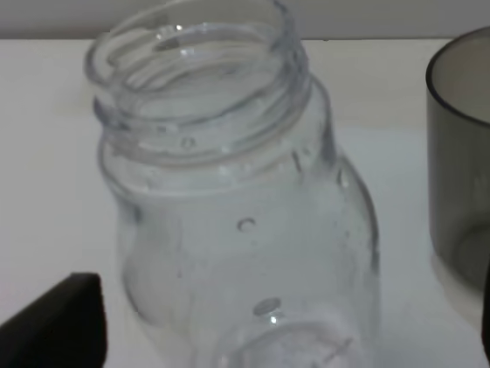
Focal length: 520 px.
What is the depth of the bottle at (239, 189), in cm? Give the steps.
True size ≈ 14.1 cm
Edge pixels: (118, 214), (353, 166)
Size in pixels = sqrt((353 - 118)^2 + (214 - 166)^2) = 240 px
Distance from the camera = focal length * true size / size in pixels = 520 * 14.1 / 240 = 30.6 cm
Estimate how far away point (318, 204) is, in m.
0.29
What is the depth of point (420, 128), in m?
0.33
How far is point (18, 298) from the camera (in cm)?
27.4
